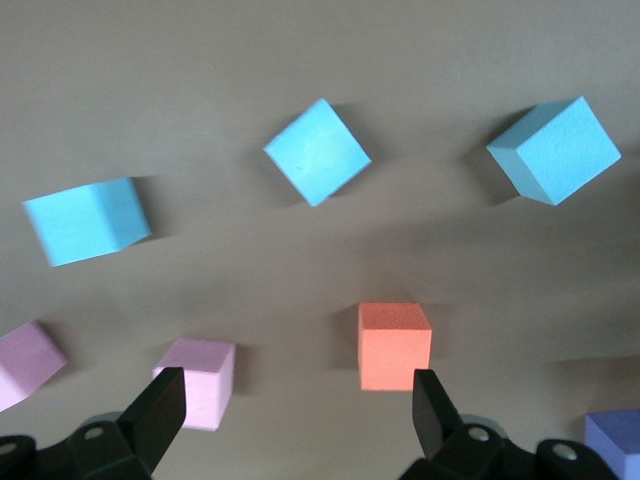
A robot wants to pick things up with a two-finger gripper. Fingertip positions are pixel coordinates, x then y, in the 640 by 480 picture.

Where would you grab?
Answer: [[282, 183], [356, 122]]

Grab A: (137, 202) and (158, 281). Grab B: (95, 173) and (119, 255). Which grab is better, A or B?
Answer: B

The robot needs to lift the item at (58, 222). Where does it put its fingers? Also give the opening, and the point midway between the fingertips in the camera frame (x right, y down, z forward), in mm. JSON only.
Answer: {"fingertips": [[65, 174], [124, 259]], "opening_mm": 89, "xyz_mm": [-206, -24, 349]}

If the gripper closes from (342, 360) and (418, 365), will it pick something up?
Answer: Yes

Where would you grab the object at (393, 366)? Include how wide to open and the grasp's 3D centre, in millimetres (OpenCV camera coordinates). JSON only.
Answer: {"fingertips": [[348, 344], [432, 344]], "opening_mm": 82, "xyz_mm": [65, 97, 375]}

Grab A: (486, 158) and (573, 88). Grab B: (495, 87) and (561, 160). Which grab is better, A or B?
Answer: A

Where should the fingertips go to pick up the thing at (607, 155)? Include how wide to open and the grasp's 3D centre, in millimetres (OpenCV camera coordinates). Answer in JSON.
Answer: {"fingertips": [[497, 129], [549, 207]], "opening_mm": 85, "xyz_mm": [172, -64, 329]}

